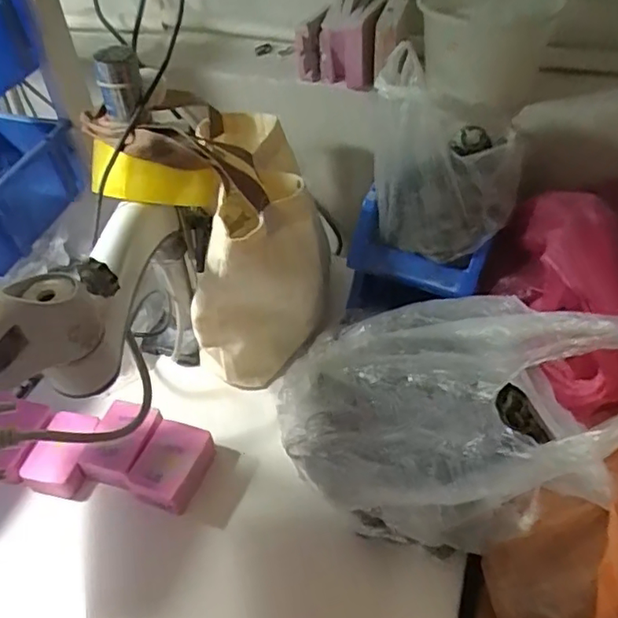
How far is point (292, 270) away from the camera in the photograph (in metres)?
0.520

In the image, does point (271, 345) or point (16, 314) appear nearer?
point (16, 314)

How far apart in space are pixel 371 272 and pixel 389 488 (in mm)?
258

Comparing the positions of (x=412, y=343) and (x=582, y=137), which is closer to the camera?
(x=412, y=343)

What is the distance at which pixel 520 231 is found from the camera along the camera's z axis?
0.521 m

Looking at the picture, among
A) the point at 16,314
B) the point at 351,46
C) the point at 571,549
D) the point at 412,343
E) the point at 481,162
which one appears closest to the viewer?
the point at 16,314

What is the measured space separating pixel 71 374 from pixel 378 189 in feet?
1.068

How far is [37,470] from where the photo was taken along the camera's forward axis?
1.676ft

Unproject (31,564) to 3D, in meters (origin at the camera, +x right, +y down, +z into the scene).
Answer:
(-0.237, 0.218, 0.498)

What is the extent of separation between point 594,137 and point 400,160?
210 mm

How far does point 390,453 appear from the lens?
0.359m

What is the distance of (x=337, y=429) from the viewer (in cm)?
42.6

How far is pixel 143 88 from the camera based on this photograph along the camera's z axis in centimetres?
47.1

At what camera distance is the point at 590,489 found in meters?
0.296

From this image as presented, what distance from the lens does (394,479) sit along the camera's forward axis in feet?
1.202

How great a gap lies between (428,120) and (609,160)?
0.763 ft

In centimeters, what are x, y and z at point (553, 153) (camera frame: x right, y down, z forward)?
(23.7, -15.0, 56.7)

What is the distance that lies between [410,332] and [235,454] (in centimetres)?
21.8

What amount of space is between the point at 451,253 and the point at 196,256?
0.783 ft

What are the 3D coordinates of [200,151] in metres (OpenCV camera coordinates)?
(-0.089, -0.129, 0.480)

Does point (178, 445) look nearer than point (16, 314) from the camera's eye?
No

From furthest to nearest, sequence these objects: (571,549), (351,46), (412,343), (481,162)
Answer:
(351,46) → (481,162) → (412,343) → (571,549)

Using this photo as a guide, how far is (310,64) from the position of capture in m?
0.638
